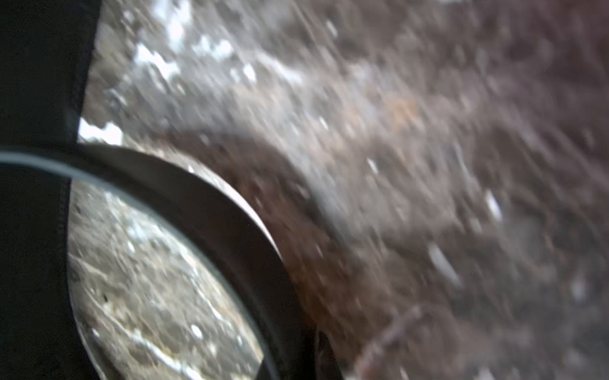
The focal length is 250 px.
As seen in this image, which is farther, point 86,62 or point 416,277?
point 86,62

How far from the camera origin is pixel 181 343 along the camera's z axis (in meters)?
0.11

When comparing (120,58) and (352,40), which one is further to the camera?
(120,58)

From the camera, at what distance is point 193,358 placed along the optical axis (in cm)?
11.2

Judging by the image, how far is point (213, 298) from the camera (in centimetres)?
10.4

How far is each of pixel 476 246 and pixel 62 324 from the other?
199mm

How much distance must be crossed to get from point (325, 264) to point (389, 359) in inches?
1.55

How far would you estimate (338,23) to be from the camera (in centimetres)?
7.5

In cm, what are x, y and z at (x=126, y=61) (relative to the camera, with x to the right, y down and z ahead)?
(-7.0, -4.7, 9.7)

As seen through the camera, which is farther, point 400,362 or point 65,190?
point 65,190

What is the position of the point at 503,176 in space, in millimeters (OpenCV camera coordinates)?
(55, -3, 70)

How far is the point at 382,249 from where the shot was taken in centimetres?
8.2

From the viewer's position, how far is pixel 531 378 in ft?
0.25

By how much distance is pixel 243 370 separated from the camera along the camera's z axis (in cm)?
10.5

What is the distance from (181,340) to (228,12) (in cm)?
13.1

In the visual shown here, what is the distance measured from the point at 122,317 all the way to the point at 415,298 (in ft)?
0.46

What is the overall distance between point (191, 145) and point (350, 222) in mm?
66

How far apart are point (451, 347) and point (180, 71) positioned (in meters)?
0.13

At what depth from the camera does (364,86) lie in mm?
76

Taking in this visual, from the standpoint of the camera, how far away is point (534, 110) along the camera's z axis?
0.218 ft

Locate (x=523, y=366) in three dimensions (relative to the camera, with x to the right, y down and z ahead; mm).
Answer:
(68, 51, 76)
